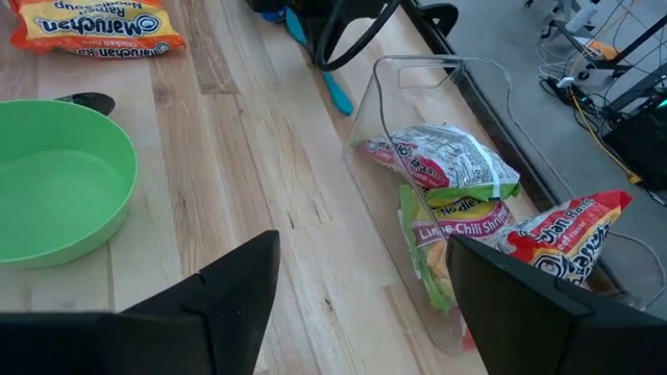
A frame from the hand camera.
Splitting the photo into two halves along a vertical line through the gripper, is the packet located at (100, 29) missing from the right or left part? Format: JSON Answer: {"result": "right"}
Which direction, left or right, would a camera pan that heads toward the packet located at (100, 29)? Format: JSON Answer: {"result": "left"}
